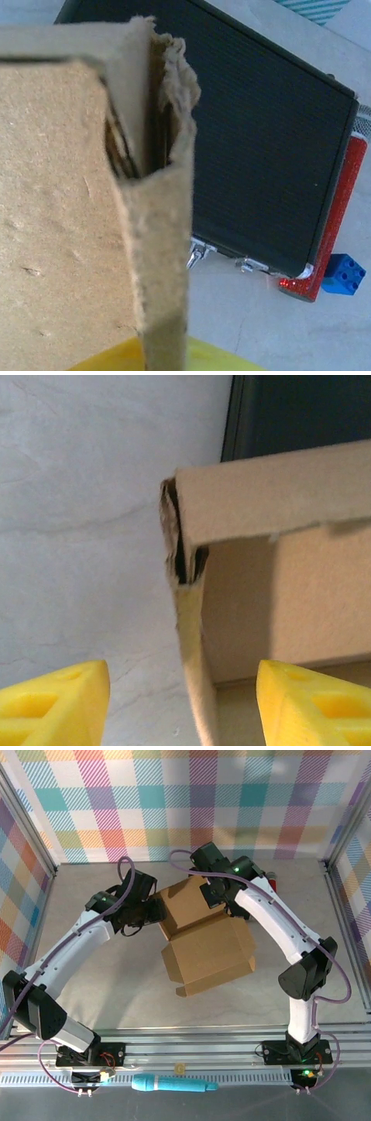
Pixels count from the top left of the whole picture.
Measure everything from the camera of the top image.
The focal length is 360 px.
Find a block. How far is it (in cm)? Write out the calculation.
Location: (344, 275)
Edge pixels: (326, 269), (361, 281)
Apparent span = √((361 − 326)² + (281 − 269)²) = 37 px
True span ≈ 3.8 cm
Depth = focal length × true span ÷ apparent span = 360 × 3.8 ÷ 37 = 37.0 cm
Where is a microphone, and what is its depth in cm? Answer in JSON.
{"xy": [332, 220], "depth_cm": 36.7}
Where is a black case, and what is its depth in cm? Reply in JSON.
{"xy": [264, 147], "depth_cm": 32.9}
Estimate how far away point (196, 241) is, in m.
0.333
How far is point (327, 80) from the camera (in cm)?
35.7
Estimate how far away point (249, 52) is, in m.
0.335
